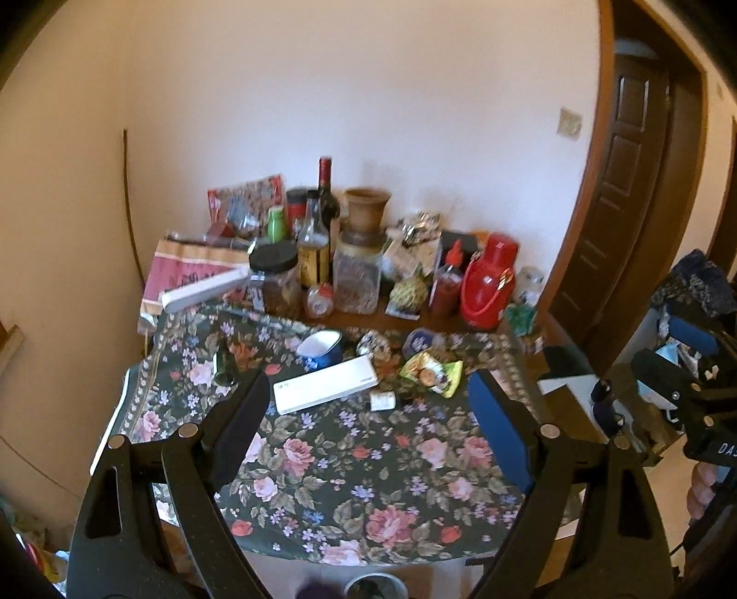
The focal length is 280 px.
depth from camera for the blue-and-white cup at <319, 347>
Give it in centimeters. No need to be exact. 44cm
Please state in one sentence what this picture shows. The picture shows a table with a dark floral covering, crowded with jars, bottles and other household items along its back edge, with black gripper parts in the foreground.
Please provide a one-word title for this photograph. Tabletop
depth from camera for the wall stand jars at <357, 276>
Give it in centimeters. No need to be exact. 55cm
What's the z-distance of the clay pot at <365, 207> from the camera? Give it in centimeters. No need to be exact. 48cm
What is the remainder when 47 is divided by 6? The remainder is 5.
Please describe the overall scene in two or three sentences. A table draped in a dark cloth with pink flowers stands against a pale wall, with jars, bottles, a pot and a red container gathered at the back. A long white box, a wrapper and a few small items lie nearer the middle of the table. Black gripper parts extend into the foreground, and a brown wooden door is visible on the right.
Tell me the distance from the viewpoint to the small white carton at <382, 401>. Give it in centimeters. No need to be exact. 40cm
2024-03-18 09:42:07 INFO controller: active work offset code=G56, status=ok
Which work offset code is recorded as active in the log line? G56
